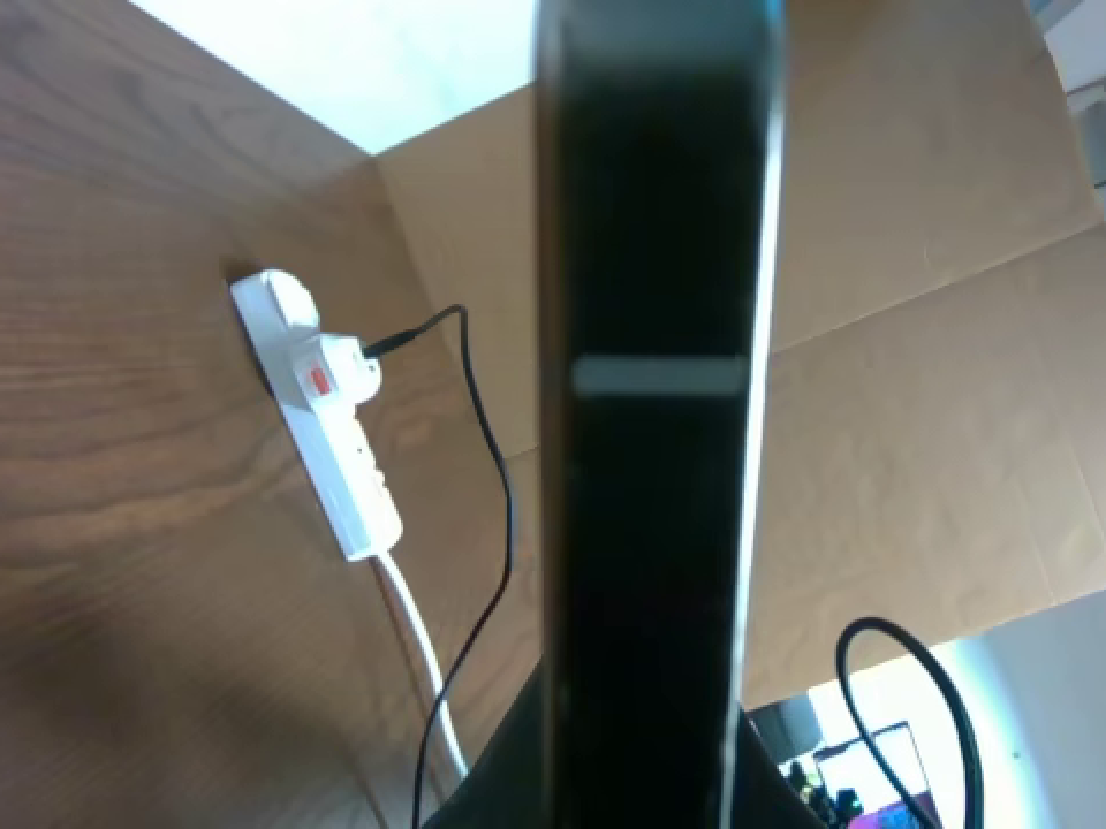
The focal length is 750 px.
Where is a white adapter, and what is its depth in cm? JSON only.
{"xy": [326, 378], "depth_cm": 48.6}
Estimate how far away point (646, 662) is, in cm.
5.4
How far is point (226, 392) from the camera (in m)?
0.45
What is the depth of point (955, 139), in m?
0.84
